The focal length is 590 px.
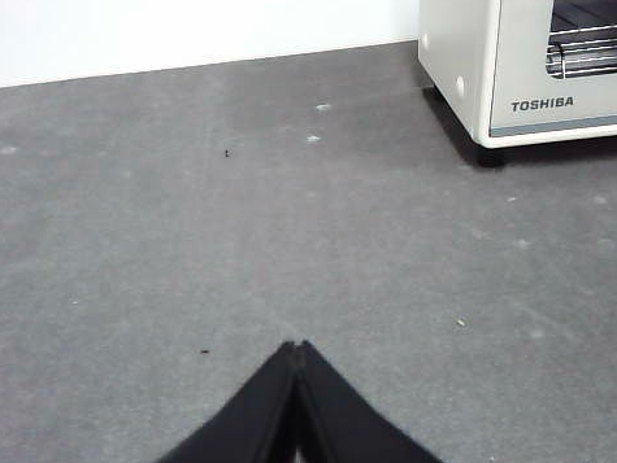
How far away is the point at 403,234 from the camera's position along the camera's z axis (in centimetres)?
37.6

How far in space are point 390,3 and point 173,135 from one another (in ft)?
1.117

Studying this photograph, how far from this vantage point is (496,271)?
0.336 meters

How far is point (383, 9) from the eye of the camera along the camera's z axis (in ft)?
2.378

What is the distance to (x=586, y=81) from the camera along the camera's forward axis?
0.390 m

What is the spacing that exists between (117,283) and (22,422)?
104 mm

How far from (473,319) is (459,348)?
0.023 metres

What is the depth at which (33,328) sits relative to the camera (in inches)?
12.82

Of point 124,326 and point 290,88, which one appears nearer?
point 124,326

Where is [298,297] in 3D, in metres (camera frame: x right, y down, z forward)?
(-0.006, 0.037, 0.331)

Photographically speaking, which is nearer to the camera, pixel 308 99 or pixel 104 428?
pixel 104 428

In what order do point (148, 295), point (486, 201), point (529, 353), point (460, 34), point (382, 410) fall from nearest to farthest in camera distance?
point (382, 410) < point (529, 353) < point (148, 295) < point (486, 201) < point (460, 34)

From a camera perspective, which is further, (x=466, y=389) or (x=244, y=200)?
(x=244, y=200)

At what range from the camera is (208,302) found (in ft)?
1.091

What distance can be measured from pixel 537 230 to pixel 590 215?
3.8 cm

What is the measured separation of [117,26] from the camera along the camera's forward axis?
0.700 metres

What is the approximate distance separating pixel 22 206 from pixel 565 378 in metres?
0.391

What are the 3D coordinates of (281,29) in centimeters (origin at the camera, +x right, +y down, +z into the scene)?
(-3.3, -24.7, 72.5)

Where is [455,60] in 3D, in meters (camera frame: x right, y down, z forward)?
(0.110, -0.128, 0.447)

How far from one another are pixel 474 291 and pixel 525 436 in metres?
0.095

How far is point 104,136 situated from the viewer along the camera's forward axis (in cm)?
55.7

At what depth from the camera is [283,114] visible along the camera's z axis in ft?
1.857

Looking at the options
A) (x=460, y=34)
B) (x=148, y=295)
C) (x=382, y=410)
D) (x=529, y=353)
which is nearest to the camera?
(x=382, y=410)
